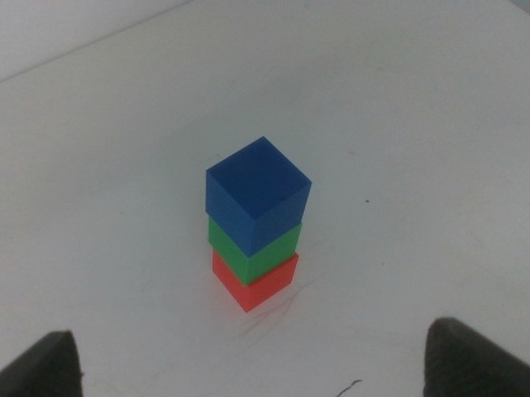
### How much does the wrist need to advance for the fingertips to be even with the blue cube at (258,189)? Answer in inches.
10 inches.

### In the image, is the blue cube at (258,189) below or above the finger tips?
Above.

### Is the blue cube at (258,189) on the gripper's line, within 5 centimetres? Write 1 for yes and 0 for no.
1

